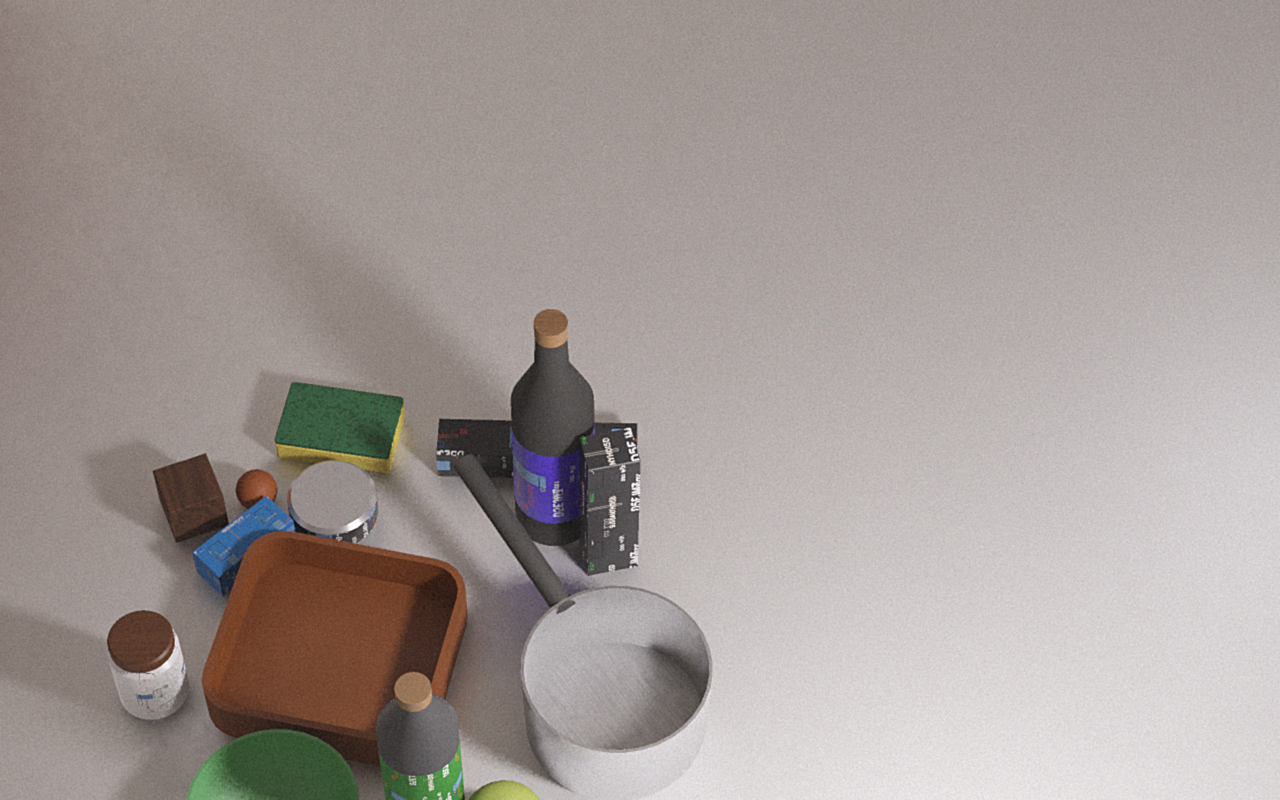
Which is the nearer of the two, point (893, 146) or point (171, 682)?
point (171, 682)

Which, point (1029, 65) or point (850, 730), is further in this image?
point (1029, 65)

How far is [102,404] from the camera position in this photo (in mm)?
2552

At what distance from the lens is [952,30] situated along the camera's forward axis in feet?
9.416

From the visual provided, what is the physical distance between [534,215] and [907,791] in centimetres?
75.6

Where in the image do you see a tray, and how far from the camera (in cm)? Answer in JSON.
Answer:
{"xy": [330, 638], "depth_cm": 239.6}

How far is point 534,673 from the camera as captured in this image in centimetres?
234.4

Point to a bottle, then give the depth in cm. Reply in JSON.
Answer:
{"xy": [419, 744], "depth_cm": 214.4}

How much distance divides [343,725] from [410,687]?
0.803 feet

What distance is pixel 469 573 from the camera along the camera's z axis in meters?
2.444

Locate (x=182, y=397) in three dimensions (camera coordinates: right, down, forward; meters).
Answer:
(-0.454, -0.002, 2.559)

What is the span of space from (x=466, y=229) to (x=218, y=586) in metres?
0.497

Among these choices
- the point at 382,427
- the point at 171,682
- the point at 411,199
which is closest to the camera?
the point at 171,682

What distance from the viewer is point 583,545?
2.437 m

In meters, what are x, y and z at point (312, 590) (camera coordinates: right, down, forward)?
(-0.308, 0.179, 2.426)

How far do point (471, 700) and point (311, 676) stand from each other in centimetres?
15.0

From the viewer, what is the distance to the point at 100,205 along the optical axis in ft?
8.866

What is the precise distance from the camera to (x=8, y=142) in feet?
9.028

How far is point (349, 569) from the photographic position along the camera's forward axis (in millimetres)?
2430
